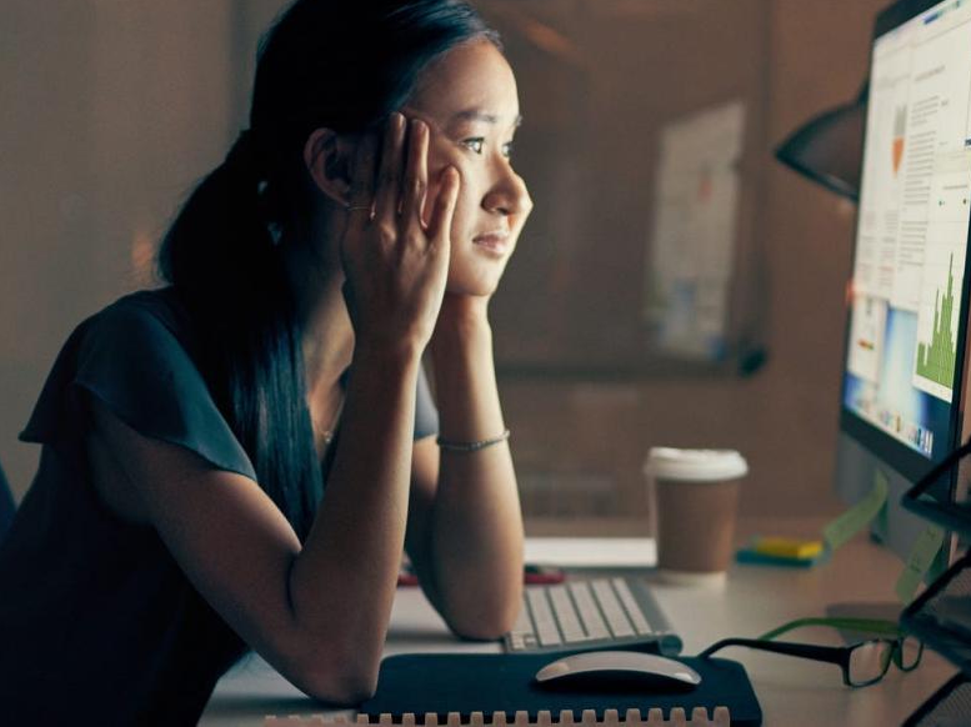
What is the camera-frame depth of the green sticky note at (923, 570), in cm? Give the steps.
Edges: (940, 529), (904, 604)
True size parallel to the image plane ≈ 6.5 cm
Size in the image = √((940 - 904)² + (604 - 529)²) = 83 px
Focal length ≈ 1380 px
Distance from the camera = focal length × true size / size in the image = 1380 × 6.5 / 83 = 108.1 cm
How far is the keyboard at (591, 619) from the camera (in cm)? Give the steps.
Edges: (503, 640), (681, 640)
True size parallel to the image plane ≈ 15.3 cm
Size in the image = 681 - 503 = 178 px
Distance from the camera = focal length × true size / size in the image = 1380 × 15.3 / 178 = 118.6 cm
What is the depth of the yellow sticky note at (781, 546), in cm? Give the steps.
Edges: (750, 545), (823, 550)
True size parallel to the image plane ≈ 8.0 cm
Size in the image = √((823 - 750)² + (550 - 545)²) = 73 px
Distance from the camera = focal length × true size / size in the image = 1380 × 8.0 / 73 = 151.2 cm
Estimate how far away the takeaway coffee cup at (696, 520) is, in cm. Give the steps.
Edges: (696, 448), (696, 578)
True size parallel to the image plane ≈ 13.2 cm
Size in the image = 578 - 448 = 130 px
Distance from the camera = focal length × true size / size in the image = 1380 × 13.2 / 130 = 140.1 cm
